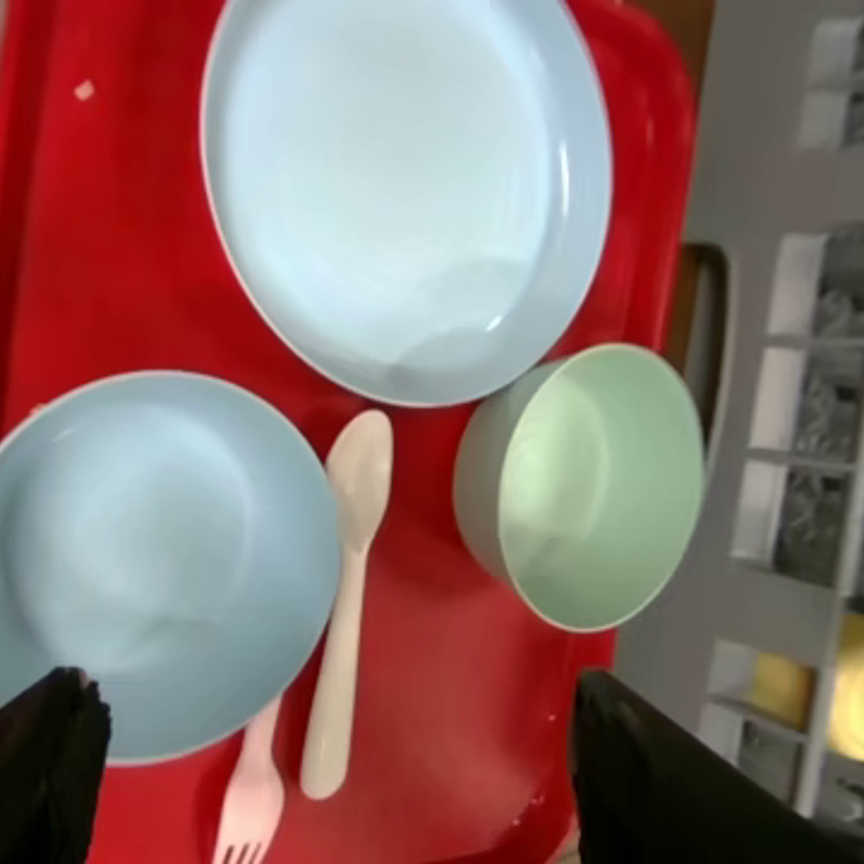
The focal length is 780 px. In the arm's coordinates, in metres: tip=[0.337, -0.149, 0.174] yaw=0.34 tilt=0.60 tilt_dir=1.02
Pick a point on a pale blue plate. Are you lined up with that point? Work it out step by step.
Pale blue plate: pixel (140, 562)
Spot straight below the gripper: (73, 486)
Offset right in the picture ≈ 0.022 m
Offset up in the picture ≈ -0.029 m
Picture right, in the arm's axes = (cos(yaw), sin(yaw)) = (cos(0.34), sin(0.34)) = (0.943, 0.333)
Picture up, in the arm's axes = (-sin(yaw), cos(yaw)) = (-0.333, 0.943)
Move = offset right × picture right + offset up × picture up = 0.022 × (0.943, 0.333) + (-0.029) × (-0.333, 0.943) = (0.030, -0.020) m
Target = tip + move = (0.337, -0.149) + (0.030, -0.020) = (0.367, -0.169) m
Distance to move = √(0.030² + (-0.020)²) = 0.036 m
Lined up (within 0.02 m)? 0.036 ≥ 0.02, so no
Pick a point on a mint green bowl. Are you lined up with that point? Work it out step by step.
Mint green bowl: pixel (579, 469)
Spot straight below the gripper: (73, 486)
Offset right in the picture ≈ 0.230 m
Offset up in the picture ≈ -0.008 m (as if seen from straight overhead; perspective puts the point's pixel above the landing spot)
Picture right, in the arm's axes = (cos(yaw), sin(yaw)) = (cos(0.34), sin(0.34)) = (0.943, 0.333)
Picture up, in the arm's axes = (-sin(yaw), cos(yaw)) = (-0.333, 0.943)
Move = offset right × picture right + offset up × picture up = 0.230 × (0.943, 0.333) + (-0.008) × (-0.333, 0.943) = (0.220, 0.069) m
Target = tip + move = (0.337, -0.149) + (0.220, 0.069) = (0.557, -0.080) m
Distance to move = √(0.220² + 0.069²) = 0.231 m
Lined up (within 0.02 m)? 0.231 ≥ 0.02, so no
